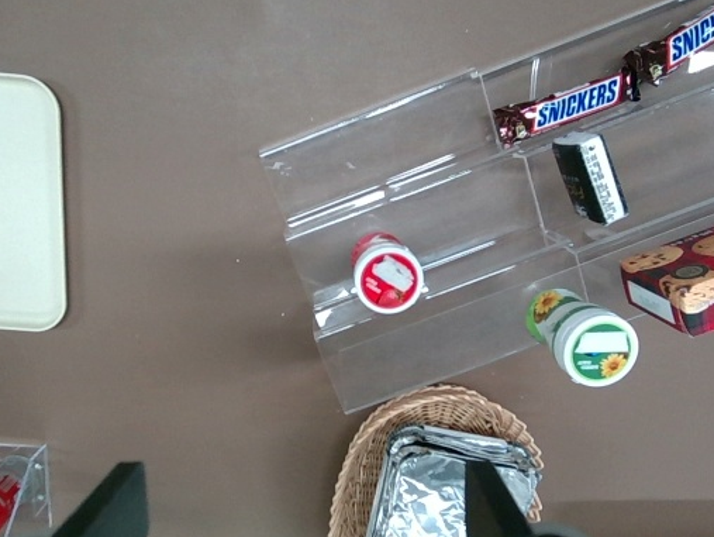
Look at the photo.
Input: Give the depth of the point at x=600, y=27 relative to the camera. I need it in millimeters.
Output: The camera is 540 mm from the point at x=600, y=27.
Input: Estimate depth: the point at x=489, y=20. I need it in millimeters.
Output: Maybe 535 mm.
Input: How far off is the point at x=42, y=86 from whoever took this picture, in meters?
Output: 0.531 m, roughly.
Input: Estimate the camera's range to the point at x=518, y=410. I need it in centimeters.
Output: Close to 62.8 cm.
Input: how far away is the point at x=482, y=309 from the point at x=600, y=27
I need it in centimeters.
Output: Close to 29.4 cm.
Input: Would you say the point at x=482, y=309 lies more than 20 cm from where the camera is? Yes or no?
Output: yes
